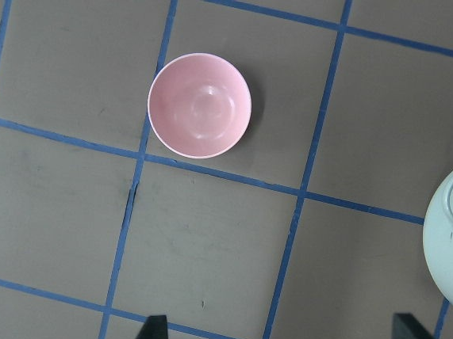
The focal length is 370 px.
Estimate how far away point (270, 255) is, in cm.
53.7
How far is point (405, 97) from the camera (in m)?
0.515
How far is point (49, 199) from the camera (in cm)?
54.7
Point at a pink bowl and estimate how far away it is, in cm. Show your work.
Location: (200, 104)
Edges: (199, 53), (199, 158)
Apparent size = 158 − 53 = 105 px
Physical size ≈ 13.4 cm
Depth = focal length × physical size ÷ apparent size = 370 × 13.4 ÷ 105 = 47.2 cm
